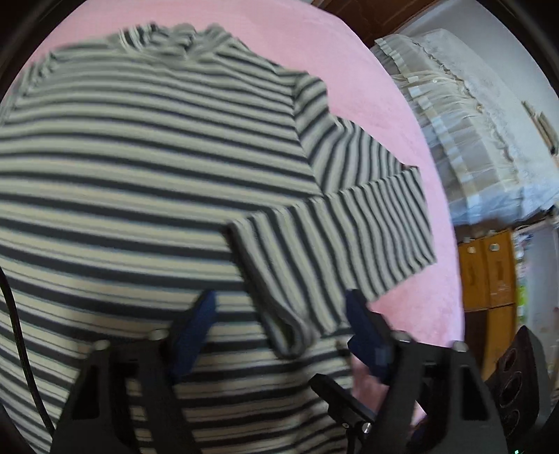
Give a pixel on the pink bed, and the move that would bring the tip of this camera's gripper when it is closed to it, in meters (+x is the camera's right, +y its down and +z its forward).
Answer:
(384, 104), offset (0.234, -0.323, 0.233)

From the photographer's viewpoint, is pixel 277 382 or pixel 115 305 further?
pixel 277 382

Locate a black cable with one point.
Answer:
(17, 331)

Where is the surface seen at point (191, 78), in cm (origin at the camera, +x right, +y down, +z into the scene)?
(-7.9, -14.6, 14.7)

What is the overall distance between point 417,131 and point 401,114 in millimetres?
77

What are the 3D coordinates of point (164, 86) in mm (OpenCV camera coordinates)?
(-98, -128, 131)

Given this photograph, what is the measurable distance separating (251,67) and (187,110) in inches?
4.32

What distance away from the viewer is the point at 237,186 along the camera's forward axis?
0.14 metres

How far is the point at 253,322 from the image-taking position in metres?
0.13

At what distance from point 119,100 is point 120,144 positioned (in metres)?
0.05

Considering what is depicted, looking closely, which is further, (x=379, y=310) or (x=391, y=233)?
(x=391, y=233)

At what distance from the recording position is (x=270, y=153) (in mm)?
165

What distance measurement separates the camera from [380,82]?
42.7 cm

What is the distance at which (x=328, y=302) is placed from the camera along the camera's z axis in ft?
0.50

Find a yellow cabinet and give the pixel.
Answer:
(488, 272)

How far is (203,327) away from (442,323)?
374 millimetres

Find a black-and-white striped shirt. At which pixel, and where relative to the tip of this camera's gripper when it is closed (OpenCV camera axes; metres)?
(139, 174), offset (-0.087, -0.074, -0.019)

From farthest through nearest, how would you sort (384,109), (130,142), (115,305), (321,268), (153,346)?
(384,109) > (321,268) > (130,142) > (115,305) > (153,346)

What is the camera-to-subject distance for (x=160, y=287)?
0.10 meters

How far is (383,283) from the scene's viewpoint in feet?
0.66

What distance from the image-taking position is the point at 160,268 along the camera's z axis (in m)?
0.11
